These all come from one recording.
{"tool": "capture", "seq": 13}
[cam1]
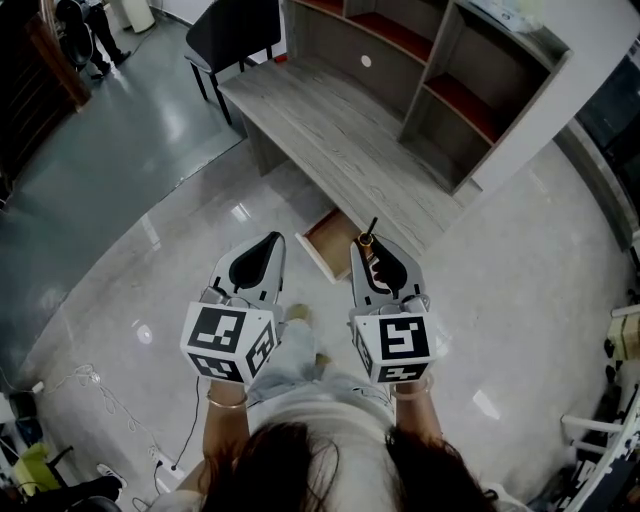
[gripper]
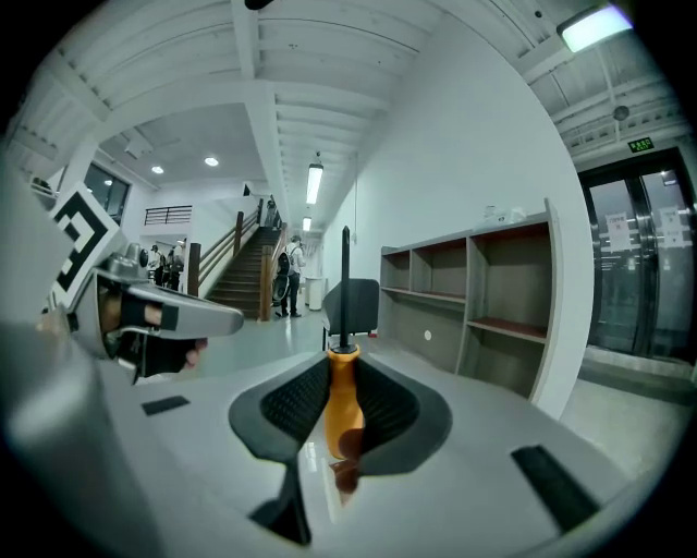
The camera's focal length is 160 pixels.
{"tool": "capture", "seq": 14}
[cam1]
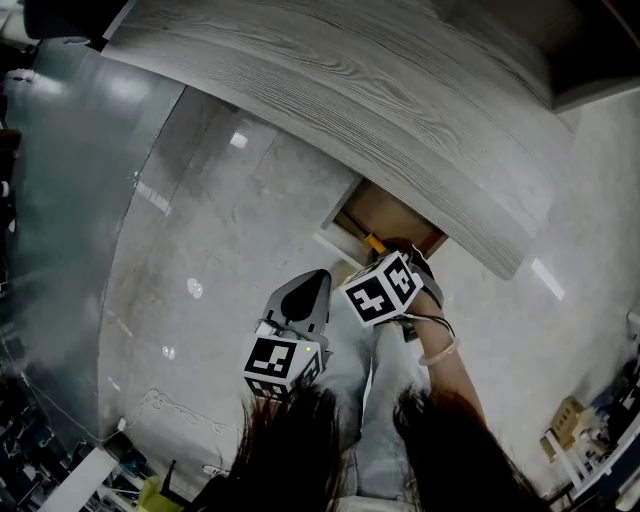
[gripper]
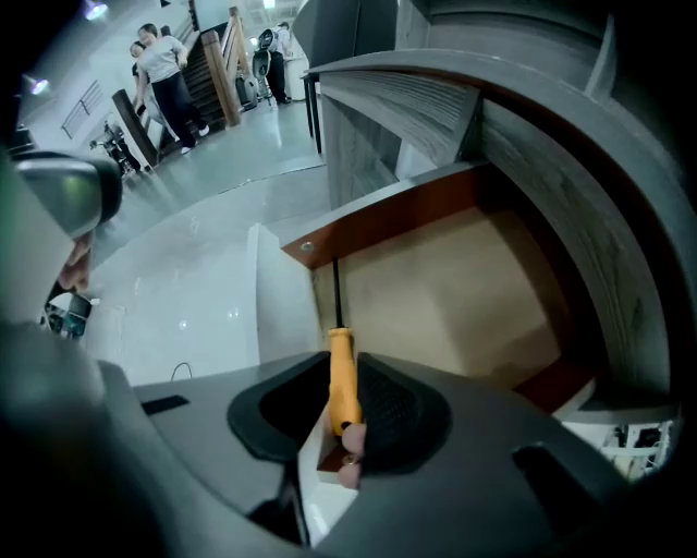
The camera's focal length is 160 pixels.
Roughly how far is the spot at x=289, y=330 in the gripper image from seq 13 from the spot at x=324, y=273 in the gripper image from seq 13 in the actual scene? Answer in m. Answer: 1.98 m
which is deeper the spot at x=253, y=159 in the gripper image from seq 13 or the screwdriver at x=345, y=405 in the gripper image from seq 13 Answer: the spot at x=253, y=159 in the gripper image from seq 13
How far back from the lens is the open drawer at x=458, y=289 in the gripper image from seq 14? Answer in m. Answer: 0.13 m
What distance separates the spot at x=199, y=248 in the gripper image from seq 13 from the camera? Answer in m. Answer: 2.27 m
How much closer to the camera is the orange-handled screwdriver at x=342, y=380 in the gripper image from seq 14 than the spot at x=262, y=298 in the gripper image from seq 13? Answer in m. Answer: 2.46 m
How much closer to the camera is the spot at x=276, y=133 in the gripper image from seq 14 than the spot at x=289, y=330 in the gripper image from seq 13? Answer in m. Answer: 1.20 m
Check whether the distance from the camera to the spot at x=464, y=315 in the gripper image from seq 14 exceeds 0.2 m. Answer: no
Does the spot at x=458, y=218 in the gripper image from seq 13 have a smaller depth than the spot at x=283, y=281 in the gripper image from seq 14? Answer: no
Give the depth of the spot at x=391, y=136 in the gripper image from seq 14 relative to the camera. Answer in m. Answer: 0.57 m
